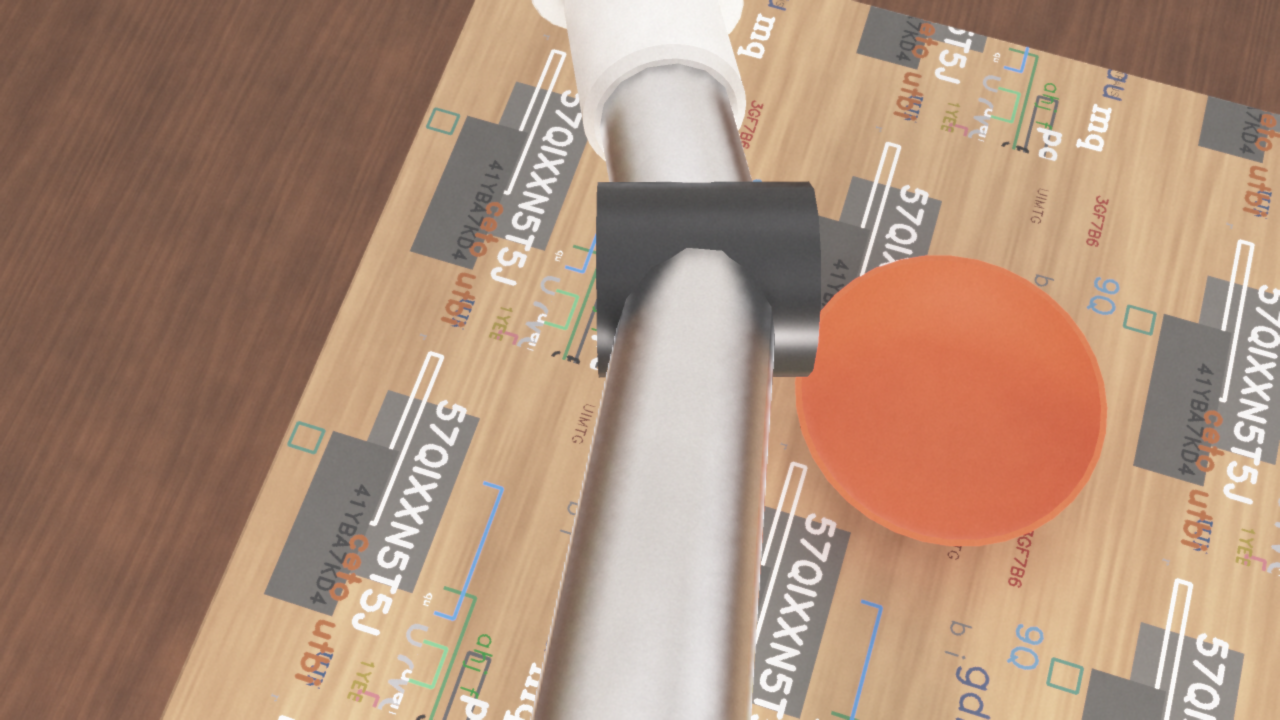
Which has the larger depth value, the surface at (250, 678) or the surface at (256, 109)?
surface at (256, 109)
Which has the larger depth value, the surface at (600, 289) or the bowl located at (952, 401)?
bowl located at (952, 401)
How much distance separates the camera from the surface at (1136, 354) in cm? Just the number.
75.6
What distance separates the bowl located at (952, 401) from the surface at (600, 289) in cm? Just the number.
40.8
